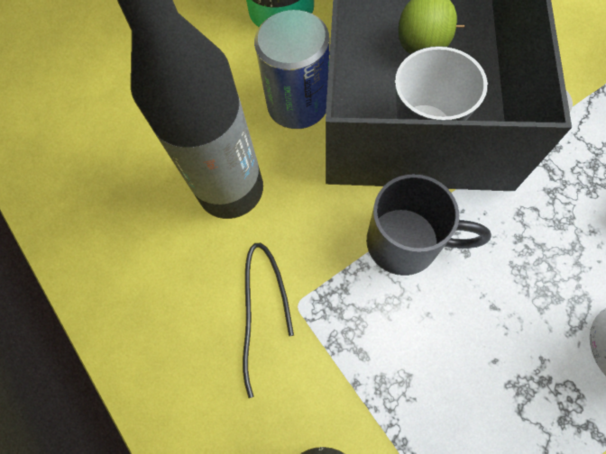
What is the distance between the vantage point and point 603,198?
47.7 centimetres

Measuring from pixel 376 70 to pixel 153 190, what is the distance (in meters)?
0.30

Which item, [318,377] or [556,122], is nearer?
[556,122]

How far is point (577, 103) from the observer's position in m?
0.52

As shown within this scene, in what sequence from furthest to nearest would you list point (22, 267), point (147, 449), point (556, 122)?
point (22, 267), point (147, 449), point (556, 122)

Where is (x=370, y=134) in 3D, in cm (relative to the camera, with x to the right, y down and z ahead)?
(5.9, -8.2, 40.1)

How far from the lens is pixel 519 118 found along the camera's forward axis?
47.0cm

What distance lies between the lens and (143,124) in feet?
1.78

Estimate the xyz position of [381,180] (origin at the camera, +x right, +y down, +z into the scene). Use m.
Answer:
(0.082, -0.050, 0.482)

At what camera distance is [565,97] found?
0.38 metres

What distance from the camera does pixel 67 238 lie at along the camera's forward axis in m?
0.49

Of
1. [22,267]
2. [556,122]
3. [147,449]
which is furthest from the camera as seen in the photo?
[22,267]

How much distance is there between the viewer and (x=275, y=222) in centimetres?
48.7

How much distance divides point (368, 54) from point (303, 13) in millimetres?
136

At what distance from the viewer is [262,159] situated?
515mm

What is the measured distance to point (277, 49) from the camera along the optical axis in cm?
43.3

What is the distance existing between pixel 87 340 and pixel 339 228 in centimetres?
28.4

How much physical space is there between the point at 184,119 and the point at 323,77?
19.5 centimetres

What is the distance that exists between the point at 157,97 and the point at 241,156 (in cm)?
10.7

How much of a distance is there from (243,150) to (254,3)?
0.847ft

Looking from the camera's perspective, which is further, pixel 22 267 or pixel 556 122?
pixel 22 267

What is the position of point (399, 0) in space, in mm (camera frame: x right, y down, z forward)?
(123, -293, 585)
